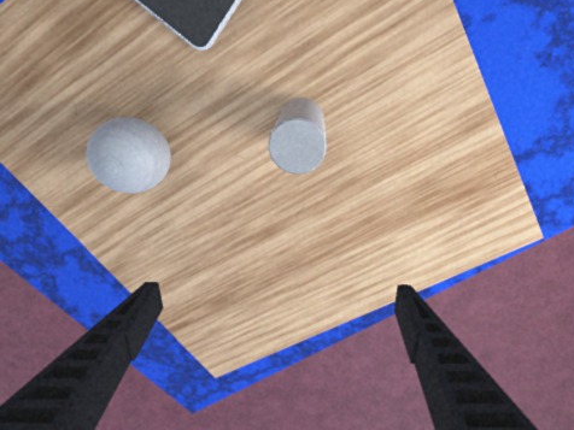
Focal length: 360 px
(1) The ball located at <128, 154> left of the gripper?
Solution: Yep.
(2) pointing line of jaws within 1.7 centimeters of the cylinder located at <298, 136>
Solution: Nope.
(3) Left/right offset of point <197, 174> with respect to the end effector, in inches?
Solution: Left 3.3 inches.
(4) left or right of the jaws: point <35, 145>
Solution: Left.
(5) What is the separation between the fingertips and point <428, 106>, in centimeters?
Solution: 20.9 centimeters.
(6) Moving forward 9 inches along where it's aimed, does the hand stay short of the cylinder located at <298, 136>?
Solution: Nope.
